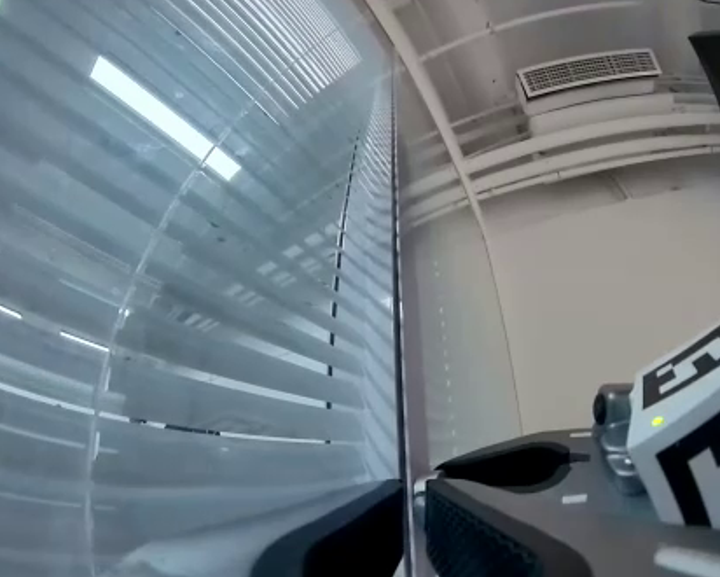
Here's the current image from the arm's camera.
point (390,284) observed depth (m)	0.218
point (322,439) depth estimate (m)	0.137
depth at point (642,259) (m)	1.061
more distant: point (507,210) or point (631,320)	point (507,210)
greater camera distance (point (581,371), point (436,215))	point (581,371)
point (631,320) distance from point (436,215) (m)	1.357
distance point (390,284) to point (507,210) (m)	1.956
